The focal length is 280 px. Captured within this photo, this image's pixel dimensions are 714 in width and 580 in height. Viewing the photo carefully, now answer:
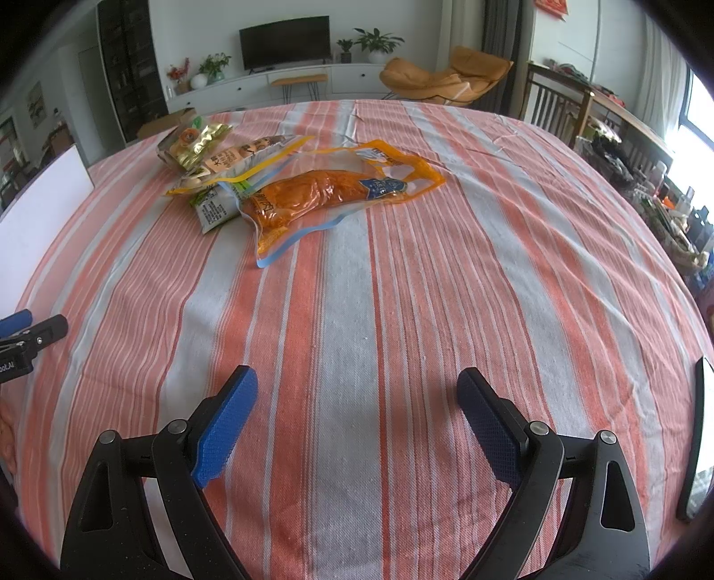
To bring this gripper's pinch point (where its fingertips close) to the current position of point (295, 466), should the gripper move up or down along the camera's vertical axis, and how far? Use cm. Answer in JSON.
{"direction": "down", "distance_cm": 3.3}

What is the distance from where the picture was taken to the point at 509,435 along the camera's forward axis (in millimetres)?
64

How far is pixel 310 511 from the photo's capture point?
0.083 metres

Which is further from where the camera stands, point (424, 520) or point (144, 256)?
point (144, 256)

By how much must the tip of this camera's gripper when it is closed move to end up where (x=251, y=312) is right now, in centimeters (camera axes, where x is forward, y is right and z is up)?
(1.1, -5.6, 2.8)

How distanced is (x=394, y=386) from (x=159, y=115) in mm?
3485

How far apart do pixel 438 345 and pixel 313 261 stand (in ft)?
0.282

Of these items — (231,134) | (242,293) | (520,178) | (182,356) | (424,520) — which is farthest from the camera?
(231,134)

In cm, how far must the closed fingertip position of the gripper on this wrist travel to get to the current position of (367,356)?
1.1

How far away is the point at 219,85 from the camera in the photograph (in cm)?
185.5

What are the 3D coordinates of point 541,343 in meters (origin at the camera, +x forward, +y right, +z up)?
(0.124, 0.102, -0.026)

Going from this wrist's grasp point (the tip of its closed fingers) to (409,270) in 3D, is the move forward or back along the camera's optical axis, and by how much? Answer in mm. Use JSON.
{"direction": "forward", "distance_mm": 27}

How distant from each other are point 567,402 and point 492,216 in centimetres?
14.7

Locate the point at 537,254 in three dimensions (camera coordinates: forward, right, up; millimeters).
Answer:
(166, 131, 30)

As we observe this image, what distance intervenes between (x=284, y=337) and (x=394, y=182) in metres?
0.155

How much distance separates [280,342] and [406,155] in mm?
211

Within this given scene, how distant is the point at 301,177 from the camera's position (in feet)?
0.615

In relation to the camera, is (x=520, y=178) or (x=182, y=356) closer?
(x=182, y=356)

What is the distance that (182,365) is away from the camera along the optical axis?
12.0 centimetres

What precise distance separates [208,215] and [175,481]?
7.46 inches

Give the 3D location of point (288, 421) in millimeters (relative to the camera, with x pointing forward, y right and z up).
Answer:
(106, -28, -53)

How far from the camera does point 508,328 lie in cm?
13.1

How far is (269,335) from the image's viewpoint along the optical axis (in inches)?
5.20

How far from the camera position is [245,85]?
1900mm

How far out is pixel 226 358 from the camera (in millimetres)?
123

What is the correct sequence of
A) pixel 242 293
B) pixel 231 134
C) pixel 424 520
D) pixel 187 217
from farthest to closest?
1. pixel 231 134
2. pixel 187 217
3. pixel 242 293
4. pixel 424 520

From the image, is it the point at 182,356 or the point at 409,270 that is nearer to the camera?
the point at 182,356
